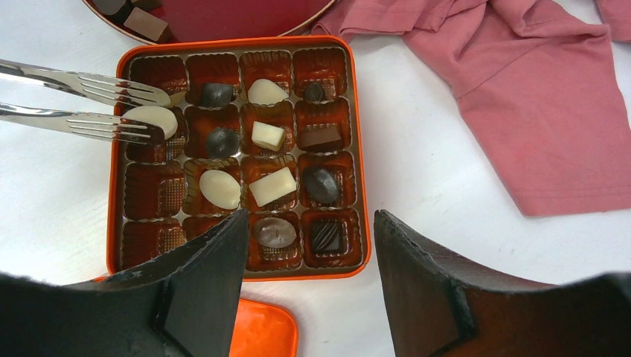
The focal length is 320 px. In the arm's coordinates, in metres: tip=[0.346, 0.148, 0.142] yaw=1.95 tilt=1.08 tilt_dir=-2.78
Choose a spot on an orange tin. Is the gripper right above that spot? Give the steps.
Orange tin: at (361, 187)
Spot straight below the gripper: (307, 227)
Gap right in the picture ~ 0.039 m
Gap up in the picture ~ 0.028 m
Picture right, in the arm's axes = (cos(yaw), sin(yaw)) = (cos(1.95), sin(1.95)) = (-0.370, 0.929)
Picture up, in the arm's axes = (-sin(yaw), cos(yaw)) = (-0.929, -0.370)
Move = gap right * picture right + gap up * picture up = 0.039 * (-0.370, 0.929) + 0.028 * (-0.929, -0.370) = (-0.040, 0.026) m
Target = tip + move = (0.346, 0.148) + (-0.040, 0.026) = (0.306, 0.174) m
Length of the move = sqrt((-0.040)**2 + 0.026**2) = 0.048 m
Lined up (within 0.02 m)? 0.048 >= 0.02, so no
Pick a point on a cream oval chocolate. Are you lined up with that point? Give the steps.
Cream oval chocolate: at (152, 120)
Spot straight below the gripper: (307, 227)
Gap right in the picture ~ -0.111 m
Gap up in the picture ~ 0.073 m
Picture right, in the arm's axes = (cos(yaw), sin(yaw)) = (cos(1.95), sin(1.95)) = (-0.370, 0.929)
Picture up, in the arm's axes = (-sin(yaw), cos(yaw)) = (-0.929, -0.370)
Move = gap right * picture right + gap up * picture up = -0.111 * (-0.370, 0.929) + 0.073 * (-0.929, -0.370) = (-0.027, -0.130) m
Target = tip + move = (0.346, 0.148) + (-0.027, -0.130) = (0.319, 0.018) m
Length of the move = sqrt((-0.027)**2 + (-0.130)**2) = 0.133 m
Lined up (within 0.02 m)? 0.133 >= 0.02, so no
